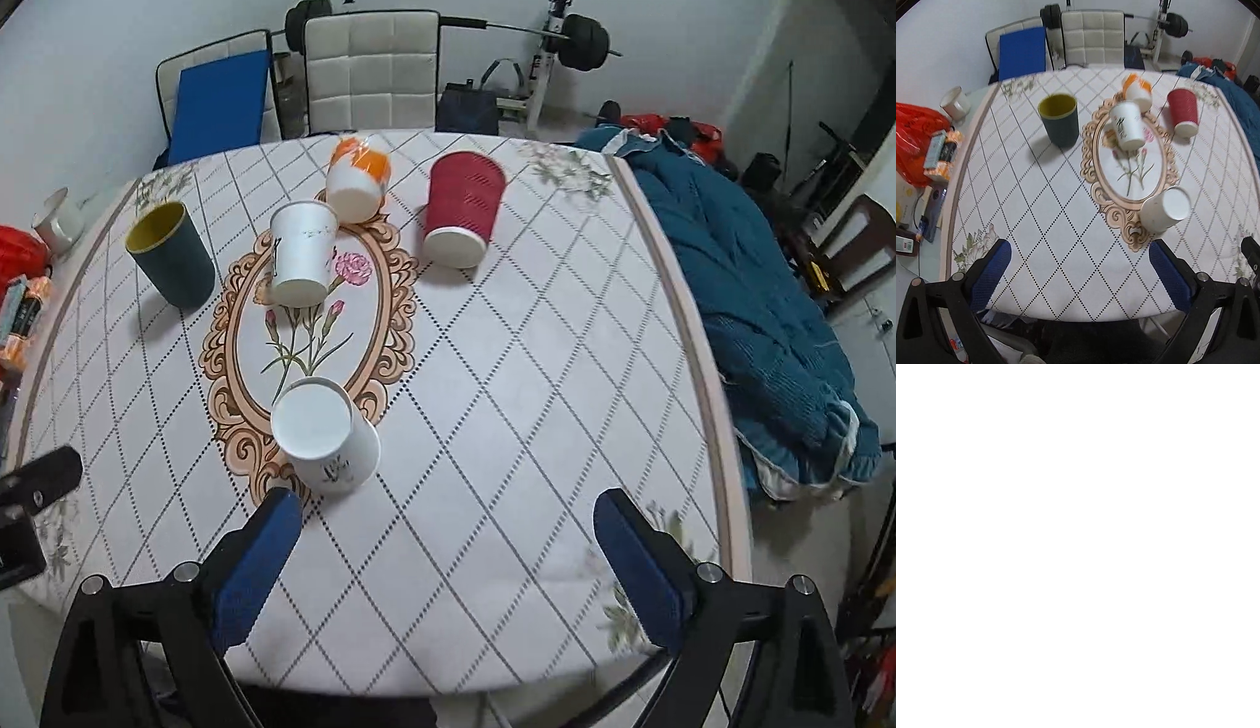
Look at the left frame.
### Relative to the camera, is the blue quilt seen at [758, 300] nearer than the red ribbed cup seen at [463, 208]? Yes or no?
No

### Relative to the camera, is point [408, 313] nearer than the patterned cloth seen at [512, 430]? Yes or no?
No

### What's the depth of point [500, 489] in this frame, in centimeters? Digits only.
30.2

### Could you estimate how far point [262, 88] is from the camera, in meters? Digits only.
0.746

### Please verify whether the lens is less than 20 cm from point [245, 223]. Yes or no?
No

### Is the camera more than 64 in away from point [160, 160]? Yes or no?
No

